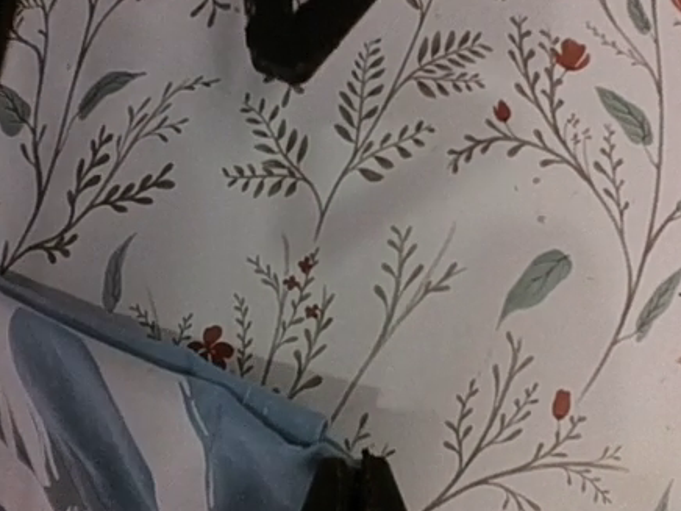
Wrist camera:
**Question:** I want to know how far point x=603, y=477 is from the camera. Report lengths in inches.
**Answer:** The camera is 5.2 inches from point x=603, y=477.

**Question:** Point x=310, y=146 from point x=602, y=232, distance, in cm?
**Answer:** It comes to 9.0 centimetres.

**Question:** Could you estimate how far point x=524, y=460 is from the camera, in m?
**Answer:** Maybe 0.135 metres.

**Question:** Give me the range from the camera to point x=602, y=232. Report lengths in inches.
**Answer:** Close to 5.6 inches.

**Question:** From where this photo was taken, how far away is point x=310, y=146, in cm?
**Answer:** The camera is 15.5 centimetres from point x=310, y=146.

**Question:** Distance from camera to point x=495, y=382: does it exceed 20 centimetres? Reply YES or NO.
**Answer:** NO

